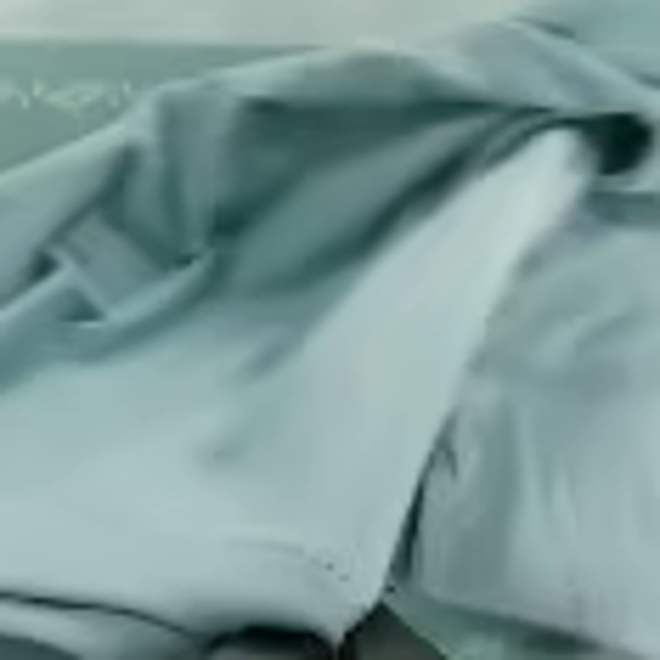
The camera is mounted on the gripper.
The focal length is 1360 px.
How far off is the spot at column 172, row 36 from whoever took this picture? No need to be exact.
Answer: The camera is 51 cm from the spot at column 172, row 36.
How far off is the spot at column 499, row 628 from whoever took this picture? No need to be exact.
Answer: The camera is 55 cm from the spot at column 499, row 628.
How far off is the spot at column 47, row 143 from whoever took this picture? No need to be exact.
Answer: The camera is 47 cm from the spot at column 47, row 143.
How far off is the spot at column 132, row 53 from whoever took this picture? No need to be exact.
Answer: The camera is 50 cm from the spot at column 132, row 53.
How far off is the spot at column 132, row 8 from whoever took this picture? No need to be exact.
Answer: The camera is 50 cm from the spot at column 132, row 8.
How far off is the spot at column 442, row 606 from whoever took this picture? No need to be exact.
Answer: The camera is 53 cm from the spot at column 442, row 606.
